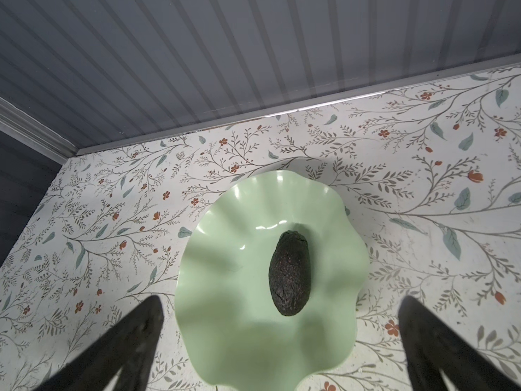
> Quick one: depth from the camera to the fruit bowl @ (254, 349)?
Approximately 0.262 m
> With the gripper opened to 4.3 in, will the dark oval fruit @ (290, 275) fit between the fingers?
Yes
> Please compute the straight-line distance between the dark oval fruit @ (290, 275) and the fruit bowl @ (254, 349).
Approximately 0.084 m
